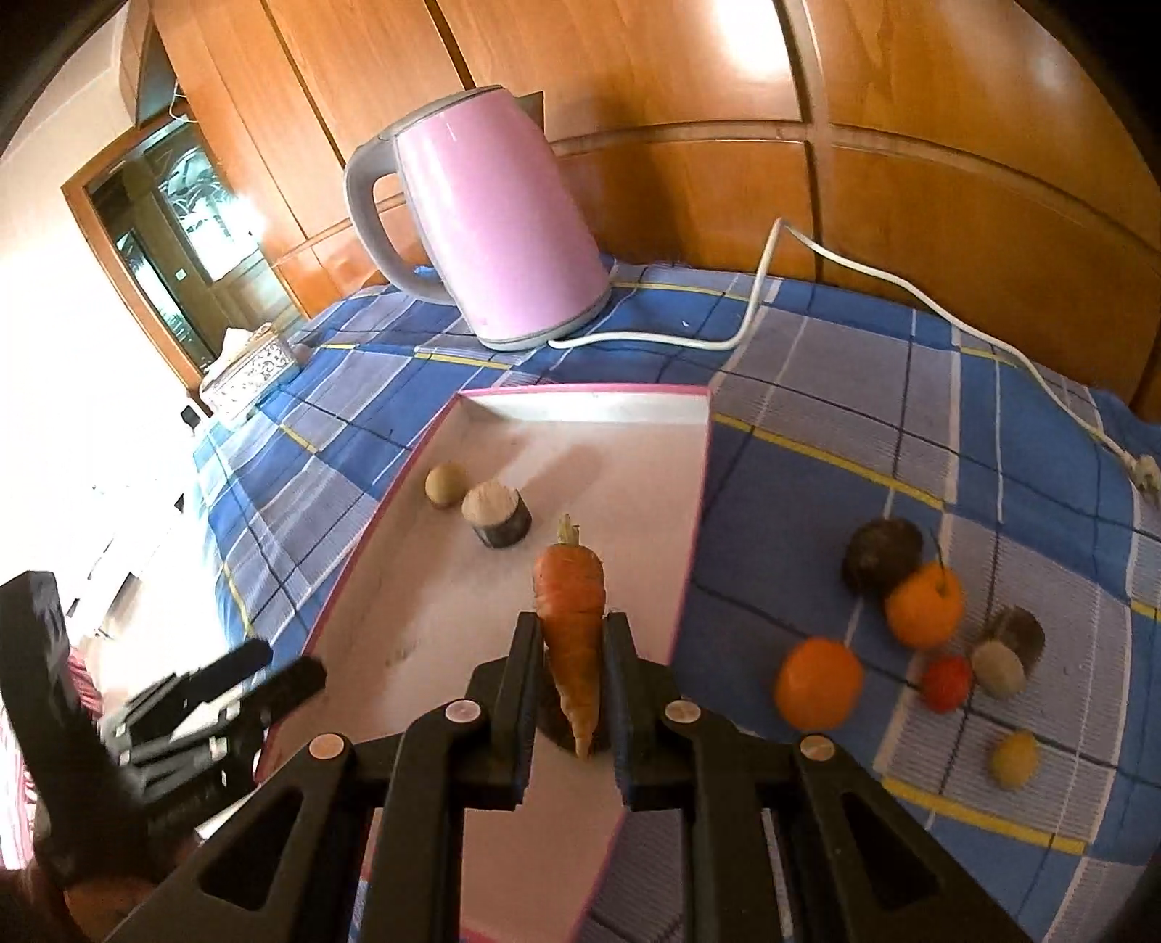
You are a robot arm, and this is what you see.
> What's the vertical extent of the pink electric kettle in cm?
~22.0 centimetres.
